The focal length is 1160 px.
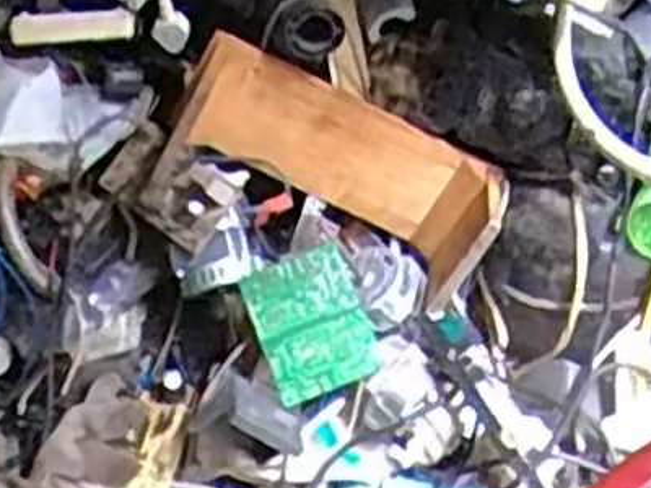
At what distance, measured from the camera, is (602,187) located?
100.9cm

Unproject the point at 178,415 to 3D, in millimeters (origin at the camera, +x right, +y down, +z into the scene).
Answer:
(-135, 158, 1075)

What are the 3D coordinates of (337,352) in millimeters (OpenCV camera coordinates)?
(11, 94, 1012)

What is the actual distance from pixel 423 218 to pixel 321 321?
0.165 m

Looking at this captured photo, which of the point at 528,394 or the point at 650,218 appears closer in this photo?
the point at 650,218

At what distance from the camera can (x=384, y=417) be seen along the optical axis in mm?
1024

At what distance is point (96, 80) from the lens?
3.609 ft

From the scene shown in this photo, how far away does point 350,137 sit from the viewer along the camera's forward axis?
1.057 metres

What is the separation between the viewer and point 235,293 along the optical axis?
1.062 metres

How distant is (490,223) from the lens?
101.3 centimetres

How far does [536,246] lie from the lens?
1030 mm

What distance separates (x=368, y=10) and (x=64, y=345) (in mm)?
420

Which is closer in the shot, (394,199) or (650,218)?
(650,218)

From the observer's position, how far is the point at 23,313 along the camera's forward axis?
105.9 cm

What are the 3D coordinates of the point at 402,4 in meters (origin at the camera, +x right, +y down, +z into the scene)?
(0.070, -0.218, 1.046)

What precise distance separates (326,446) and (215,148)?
0.945ft

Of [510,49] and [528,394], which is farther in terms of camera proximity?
[528,394]

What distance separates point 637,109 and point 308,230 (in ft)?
1.063

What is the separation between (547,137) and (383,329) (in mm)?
229

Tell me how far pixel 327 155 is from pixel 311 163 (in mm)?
25

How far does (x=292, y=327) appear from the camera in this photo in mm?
1009
